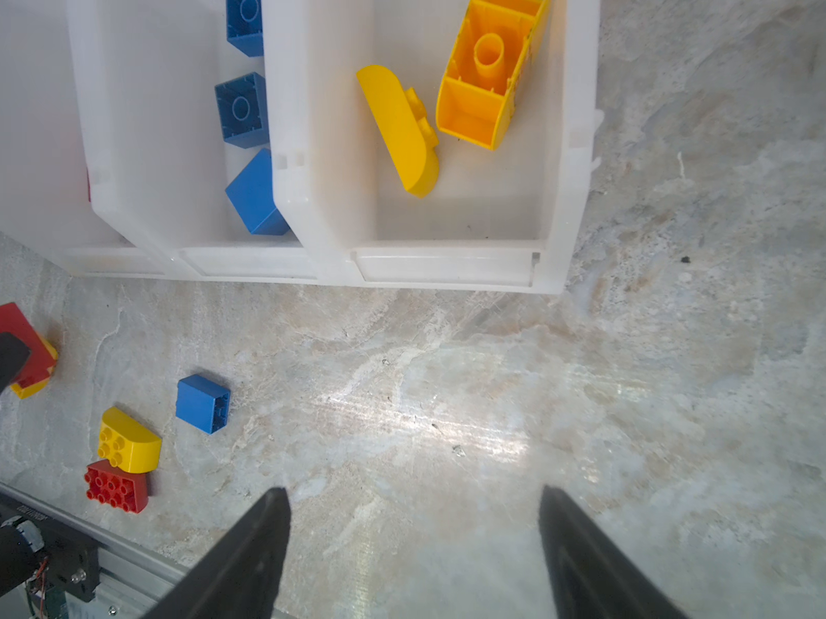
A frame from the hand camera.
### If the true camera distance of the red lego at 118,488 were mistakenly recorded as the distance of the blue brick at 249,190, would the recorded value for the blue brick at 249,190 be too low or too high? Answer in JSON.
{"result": "too high"}

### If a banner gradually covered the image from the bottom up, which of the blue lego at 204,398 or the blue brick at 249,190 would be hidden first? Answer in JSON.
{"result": "the blue lego"}

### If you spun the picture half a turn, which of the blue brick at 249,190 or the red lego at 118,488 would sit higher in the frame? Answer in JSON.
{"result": "the red lego"}

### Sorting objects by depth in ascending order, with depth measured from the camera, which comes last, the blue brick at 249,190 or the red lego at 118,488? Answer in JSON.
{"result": "the red lego"}

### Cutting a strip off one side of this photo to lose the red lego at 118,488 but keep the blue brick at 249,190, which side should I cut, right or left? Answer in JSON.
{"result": "left"}

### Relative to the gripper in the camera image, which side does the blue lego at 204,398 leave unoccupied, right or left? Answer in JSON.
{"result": "right"}

